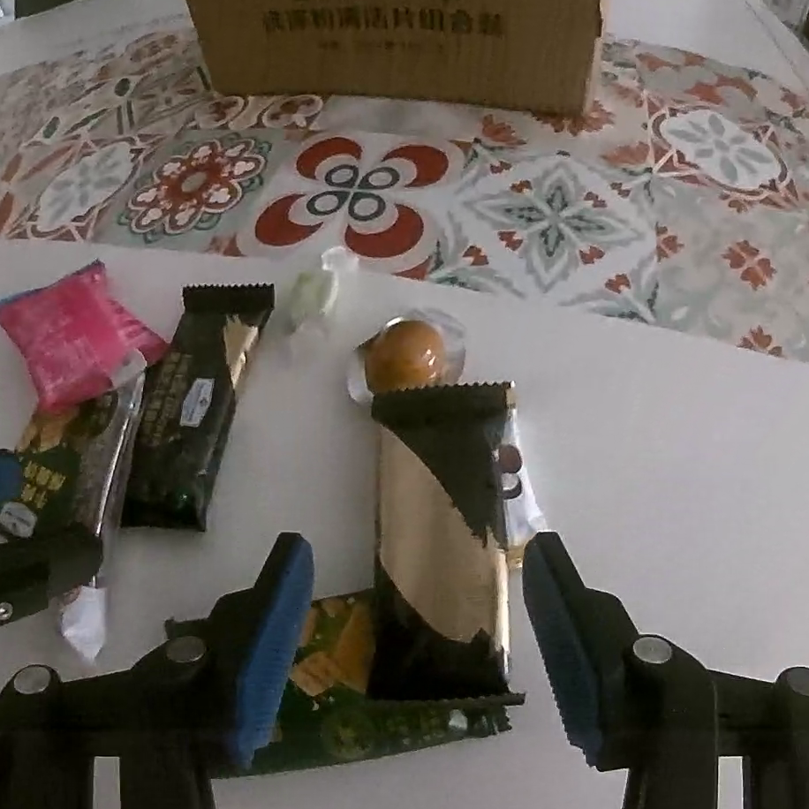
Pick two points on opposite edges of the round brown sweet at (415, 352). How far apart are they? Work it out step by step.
Physical size ≈ 2.6 cm
Opposite edges: (364, 361), (445, 348)
Size in the image = √((445 − 364)² + (361 − 348)²) = 82 px
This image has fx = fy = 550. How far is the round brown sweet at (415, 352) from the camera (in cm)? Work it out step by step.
Depth = focal length × physical size ÷ size in the image = 550 × 2.6 ÷ 82 = 17.4 cm
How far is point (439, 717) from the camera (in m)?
0.123
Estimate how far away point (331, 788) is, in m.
0.121
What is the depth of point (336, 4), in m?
0.225
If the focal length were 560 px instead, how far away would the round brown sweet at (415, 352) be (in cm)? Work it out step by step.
Depth = focal length × physical size ÷ size in the image = 560 × 2.6 ÷ 82 = 17.8 cm
